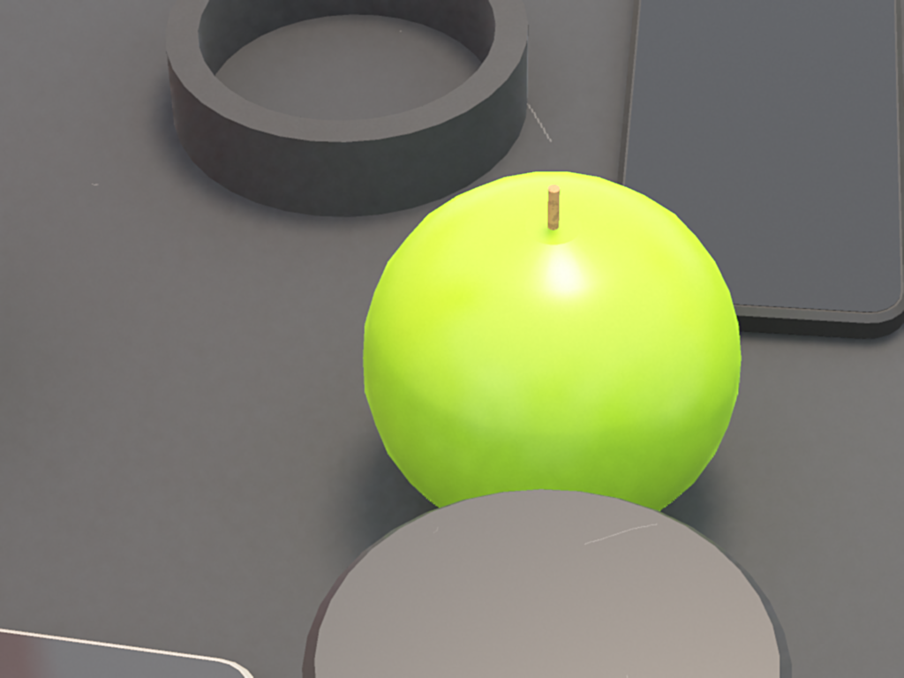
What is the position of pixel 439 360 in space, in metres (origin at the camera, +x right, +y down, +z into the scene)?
(-0.003, 0.004, 0.557)

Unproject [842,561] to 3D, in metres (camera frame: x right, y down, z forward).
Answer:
(0.085, 0.048, 0.595)

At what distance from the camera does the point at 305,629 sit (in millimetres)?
583

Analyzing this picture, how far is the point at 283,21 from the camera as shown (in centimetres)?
73.8

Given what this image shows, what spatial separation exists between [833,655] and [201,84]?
8.67 inches

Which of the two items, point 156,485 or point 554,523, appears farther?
point 156,485

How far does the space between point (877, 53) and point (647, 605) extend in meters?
0.324

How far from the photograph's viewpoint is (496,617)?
16.52 inches

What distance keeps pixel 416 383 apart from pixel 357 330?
9.2 cm

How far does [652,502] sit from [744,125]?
15.2 centimetres

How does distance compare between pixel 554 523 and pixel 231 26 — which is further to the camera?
pixel 231 26

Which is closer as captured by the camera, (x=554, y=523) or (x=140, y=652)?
(x=554, y=523)

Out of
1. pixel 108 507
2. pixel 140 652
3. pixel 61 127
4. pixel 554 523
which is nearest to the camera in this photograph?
pixel 554 523

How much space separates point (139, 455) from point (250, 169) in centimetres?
9.2

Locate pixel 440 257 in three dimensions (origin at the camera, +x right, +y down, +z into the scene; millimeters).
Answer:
(-2, -17, 566)

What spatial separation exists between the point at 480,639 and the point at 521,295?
147mm

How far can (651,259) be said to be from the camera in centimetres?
56.2

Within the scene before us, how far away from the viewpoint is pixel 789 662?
415 mm

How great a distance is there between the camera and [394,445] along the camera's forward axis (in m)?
0.576

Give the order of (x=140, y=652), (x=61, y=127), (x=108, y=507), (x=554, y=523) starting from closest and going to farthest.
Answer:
1. (x=554, y=523)
2. (x=140, y=652)
3. (x=108, y=507)
4. (x=61, y=127)

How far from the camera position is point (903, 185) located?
67.6cm

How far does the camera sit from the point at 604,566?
0.427m

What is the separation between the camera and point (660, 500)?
573 millimetres
